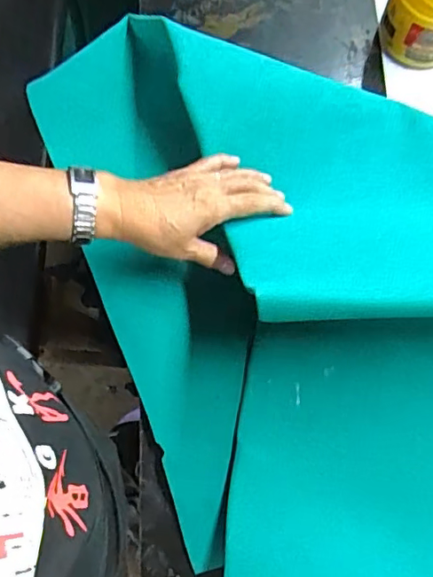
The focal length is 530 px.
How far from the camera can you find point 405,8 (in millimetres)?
578

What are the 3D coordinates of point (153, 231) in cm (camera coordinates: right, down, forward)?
(-5.4, -4.6, 46.2)

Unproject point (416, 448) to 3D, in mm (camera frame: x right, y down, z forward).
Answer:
(194, 156, 490)

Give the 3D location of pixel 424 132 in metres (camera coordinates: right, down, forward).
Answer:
(0.201, -0.147, 0.535)

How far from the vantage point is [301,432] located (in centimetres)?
50.3

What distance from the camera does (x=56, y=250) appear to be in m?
1.281

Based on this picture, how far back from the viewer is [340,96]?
1.814 feet

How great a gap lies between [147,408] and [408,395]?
0.258m

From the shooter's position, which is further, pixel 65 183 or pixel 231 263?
pixel 231 263

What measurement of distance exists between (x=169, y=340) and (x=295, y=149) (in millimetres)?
228

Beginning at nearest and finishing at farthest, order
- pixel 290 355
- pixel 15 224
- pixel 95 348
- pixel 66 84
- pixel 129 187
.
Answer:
pixel 15 224 → pixel 129 187 → pixel 290 355 → pixel 66 84 → pixel 95 348

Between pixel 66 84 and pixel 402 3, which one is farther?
pixel 66 84

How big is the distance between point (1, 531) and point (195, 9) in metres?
0.641

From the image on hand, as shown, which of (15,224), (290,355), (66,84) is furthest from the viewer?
(66,84)

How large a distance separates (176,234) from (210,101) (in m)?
0.162

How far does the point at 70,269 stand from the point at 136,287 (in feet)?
2.760

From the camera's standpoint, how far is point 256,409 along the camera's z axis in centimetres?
51.2

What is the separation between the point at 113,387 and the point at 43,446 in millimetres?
1009

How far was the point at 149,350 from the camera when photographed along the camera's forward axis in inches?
20.77

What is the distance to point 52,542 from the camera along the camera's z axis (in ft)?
0.889

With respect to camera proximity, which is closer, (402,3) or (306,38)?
(402,3)

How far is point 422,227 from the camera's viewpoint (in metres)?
0.471

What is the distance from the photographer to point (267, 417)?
51.0cm
